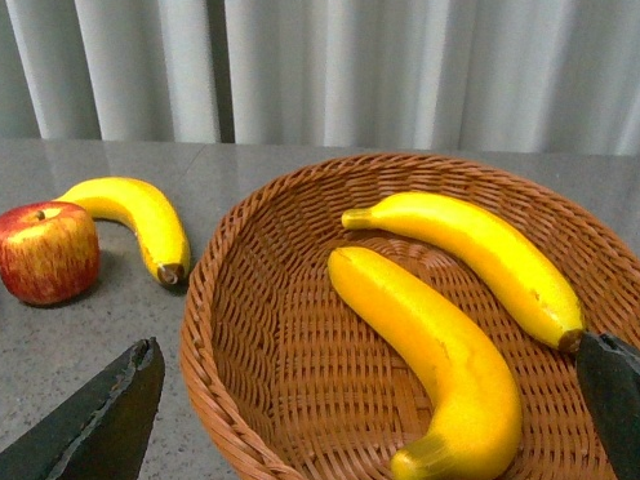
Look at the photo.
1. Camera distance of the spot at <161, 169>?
The z-distance from the camera to the spot at <161, 169> is 568 mm.
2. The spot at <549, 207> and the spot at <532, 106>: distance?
distance from the spot at <549, 207> to the spot at <532, 106> is roughly 291 mm
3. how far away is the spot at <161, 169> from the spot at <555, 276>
The straight-line distance between the spot at <555, 276> and the spot at <161, 169> is 421 mm.
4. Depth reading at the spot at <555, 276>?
The scene depth at the spot at <555, 276> is 312 mm.
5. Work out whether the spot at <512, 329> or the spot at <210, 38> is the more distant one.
Of the pair the spot at <512, 329> and the spot at <210, 38>, the one farther out is the spot at <210, 38>.
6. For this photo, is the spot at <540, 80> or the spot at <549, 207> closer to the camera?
Out of the spot at <540, 80> and the spot at <549, 207>, closest to the camera is the spot at <549, 207>.
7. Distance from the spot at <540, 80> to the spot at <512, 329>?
Going straight from the spot at <512, 329> to the spot at <540, 80> covers 391 mm.
